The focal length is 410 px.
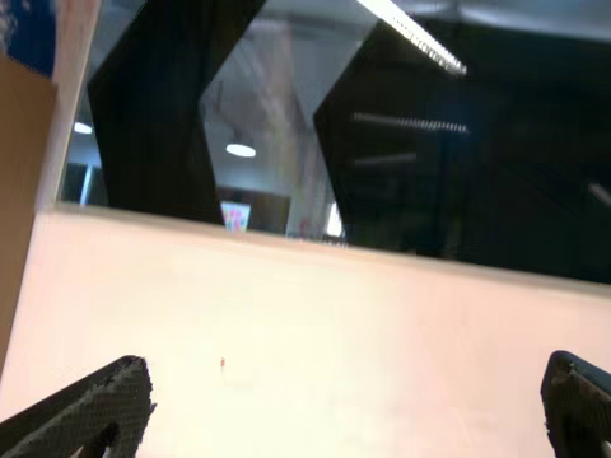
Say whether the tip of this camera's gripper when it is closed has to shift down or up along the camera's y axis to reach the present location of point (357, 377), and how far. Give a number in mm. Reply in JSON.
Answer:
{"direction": "down", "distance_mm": 188}

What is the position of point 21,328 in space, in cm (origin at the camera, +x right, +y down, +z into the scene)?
(-45.1, 15.9, 68.8)

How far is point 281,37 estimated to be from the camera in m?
0.718

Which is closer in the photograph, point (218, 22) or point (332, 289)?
point (332, 289)

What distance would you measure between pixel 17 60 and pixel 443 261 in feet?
2.311

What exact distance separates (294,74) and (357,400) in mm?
537

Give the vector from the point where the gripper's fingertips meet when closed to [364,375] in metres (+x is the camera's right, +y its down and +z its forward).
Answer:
(0.083, 0.186, 0.518)

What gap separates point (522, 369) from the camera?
1.939ft

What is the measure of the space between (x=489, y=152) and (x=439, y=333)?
30.4 cm

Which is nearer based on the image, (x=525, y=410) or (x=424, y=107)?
(x=525, y=410)

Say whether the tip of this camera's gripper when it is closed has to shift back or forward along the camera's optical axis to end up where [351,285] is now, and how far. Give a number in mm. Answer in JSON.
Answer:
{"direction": "forward", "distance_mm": 543}

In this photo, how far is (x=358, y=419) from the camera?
0.606m

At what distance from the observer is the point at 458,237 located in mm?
645

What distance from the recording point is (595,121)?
637mm

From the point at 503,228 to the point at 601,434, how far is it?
0.625 m

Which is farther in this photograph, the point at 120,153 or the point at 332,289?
the point at 120,153

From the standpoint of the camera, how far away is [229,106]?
71.9cm

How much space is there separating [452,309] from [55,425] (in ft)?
2.011

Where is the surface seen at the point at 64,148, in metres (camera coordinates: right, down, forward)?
(-0.404, -0.136, 0.725)

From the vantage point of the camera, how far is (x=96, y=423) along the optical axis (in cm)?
7.8

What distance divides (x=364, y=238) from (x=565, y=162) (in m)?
0.350

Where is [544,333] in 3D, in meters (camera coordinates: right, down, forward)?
(0.361, 0.159, 0.594)

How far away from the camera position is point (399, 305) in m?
0.623

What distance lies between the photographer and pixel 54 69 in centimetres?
70.0

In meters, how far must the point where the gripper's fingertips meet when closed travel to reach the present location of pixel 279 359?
0.565
